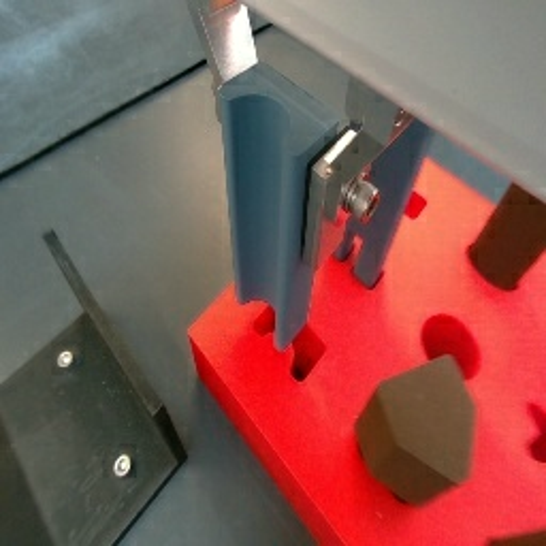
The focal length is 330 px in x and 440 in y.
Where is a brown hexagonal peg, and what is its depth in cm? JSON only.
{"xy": [416, 431], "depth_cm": 13.4}
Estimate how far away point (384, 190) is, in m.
0.18
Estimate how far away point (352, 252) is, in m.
0.24
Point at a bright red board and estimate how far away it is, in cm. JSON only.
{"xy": [301, 434], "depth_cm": 18.1}
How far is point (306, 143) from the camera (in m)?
0.11
